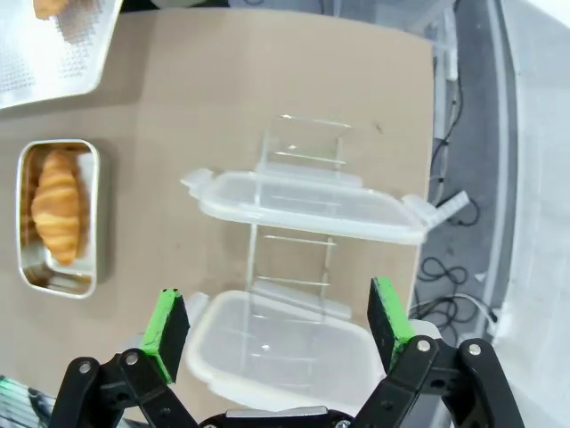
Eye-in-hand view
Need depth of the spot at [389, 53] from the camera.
~36.3 cm.
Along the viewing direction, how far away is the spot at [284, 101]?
~36.4 cm.
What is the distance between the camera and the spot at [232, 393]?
~23.3 cm.
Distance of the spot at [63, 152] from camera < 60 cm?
Yep.
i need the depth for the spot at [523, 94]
~118.0 cm.
